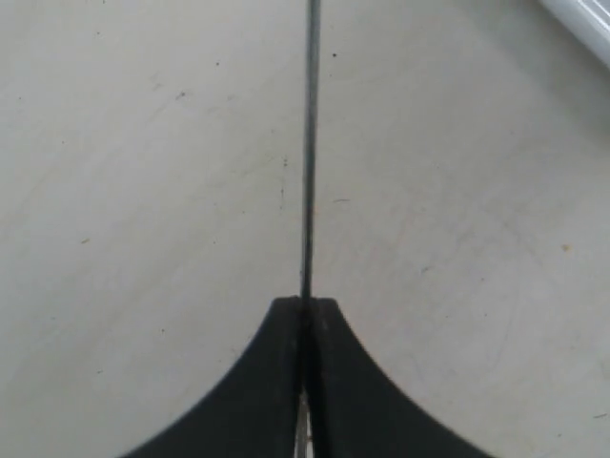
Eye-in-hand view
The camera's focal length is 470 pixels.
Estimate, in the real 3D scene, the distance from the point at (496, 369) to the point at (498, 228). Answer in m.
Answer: 0.056
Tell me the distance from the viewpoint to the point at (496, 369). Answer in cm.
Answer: 18.6
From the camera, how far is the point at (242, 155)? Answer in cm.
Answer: 21.1
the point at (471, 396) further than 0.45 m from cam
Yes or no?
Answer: no
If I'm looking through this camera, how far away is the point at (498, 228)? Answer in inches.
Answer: 7.5
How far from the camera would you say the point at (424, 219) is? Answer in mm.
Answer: 196
